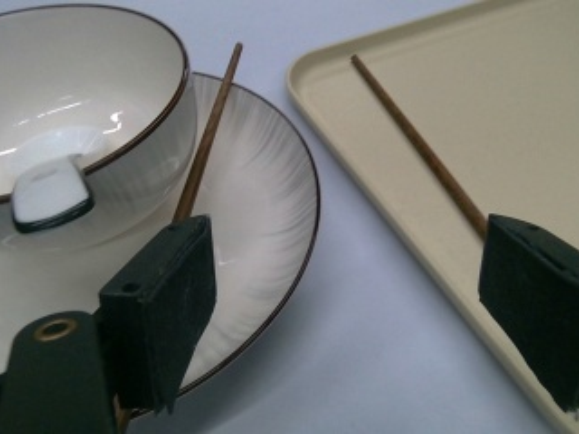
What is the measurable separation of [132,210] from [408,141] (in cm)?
15.4

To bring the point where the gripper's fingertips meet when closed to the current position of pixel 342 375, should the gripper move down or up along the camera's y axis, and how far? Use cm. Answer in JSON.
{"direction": "down", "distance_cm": 5.5}

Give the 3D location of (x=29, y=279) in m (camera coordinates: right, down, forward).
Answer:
(-0.113, 0.027, 0.176)

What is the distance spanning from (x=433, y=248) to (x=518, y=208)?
5.5cm

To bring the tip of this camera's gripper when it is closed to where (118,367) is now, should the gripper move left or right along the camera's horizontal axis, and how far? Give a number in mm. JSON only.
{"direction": "left", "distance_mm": 44}

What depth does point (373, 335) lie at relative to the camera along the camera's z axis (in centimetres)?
16.3

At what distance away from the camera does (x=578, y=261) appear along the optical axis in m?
0.07

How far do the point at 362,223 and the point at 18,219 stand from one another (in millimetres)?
143

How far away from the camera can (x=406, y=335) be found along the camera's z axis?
0.16 meters

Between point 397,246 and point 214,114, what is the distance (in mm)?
119

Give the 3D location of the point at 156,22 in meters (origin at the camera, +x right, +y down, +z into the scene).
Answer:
(-0.058, -0.085, 0.173)

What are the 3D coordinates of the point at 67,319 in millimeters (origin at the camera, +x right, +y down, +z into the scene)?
(-38, 17, 68)

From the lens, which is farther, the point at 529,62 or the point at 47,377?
the point at 529,62

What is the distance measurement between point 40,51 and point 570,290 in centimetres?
21.7

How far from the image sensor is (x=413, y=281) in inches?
6.94

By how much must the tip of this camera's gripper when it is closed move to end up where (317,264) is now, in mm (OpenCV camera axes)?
(-2, 15, 69)

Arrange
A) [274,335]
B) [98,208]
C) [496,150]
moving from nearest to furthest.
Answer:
1. [98,208]
2. [274,335]
3. [496,150]

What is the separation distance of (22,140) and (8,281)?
0.207 ft

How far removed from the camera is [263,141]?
0.677 ft

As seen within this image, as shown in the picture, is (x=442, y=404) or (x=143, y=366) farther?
(x=442, y=404)

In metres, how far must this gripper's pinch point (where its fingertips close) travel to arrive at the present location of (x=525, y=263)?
0.05

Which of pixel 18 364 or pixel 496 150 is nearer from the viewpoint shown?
pixel 18 364

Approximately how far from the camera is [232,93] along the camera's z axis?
21.4 centimetres

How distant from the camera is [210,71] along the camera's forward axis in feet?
0.89

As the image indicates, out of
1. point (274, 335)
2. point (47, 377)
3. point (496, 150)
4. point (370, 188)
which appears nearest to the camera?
point (47, 377)

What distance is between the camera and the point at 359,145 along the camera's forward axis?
0.734ft

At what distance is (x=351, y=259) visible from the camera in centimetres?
18.4
